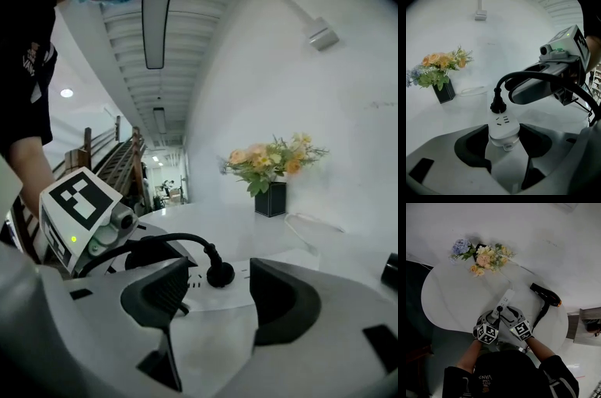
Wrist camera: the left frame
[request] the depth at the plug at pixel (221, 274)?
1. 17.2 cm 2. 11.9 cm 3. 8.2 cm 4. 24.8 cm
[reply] 2. 11.9 cm
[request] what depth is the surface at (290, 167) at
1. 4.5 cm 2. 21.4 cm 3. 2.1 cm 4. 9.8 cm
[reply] 2. 21.4 cm
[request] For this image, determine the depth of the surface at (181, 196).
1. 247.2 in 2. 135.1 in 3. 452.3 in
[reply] 2. 135.1 in
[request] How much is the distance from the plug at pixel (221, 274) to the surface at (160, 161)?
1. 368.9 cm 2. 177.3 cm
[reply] 1. 368.9 cm
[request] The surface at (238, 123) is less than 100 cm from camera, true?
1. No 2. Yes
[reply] 2. Yes
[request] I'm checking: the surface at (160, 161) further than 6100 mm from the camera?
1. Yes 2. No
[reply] 2. No
